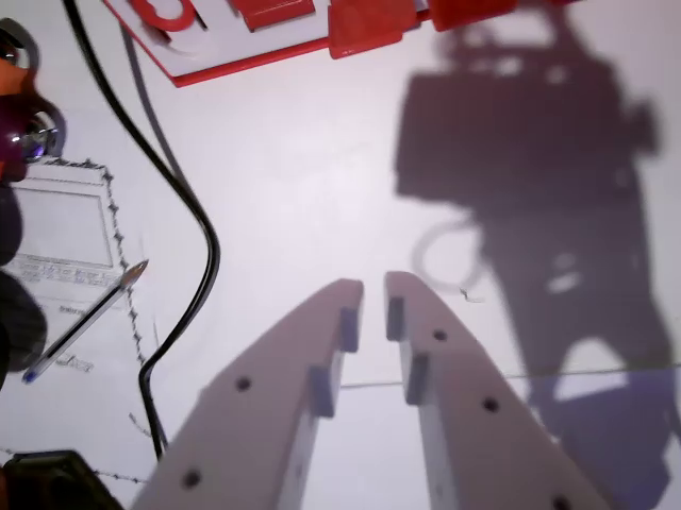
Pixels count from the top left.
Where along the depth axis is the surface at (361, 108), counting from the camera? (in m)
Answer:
It's about 0.157 m away.
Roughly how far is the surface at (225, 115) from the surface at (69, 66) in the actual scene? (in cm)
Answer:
They're about 7.4 cm apart.
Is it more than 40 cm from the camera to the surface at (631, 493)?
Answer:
No
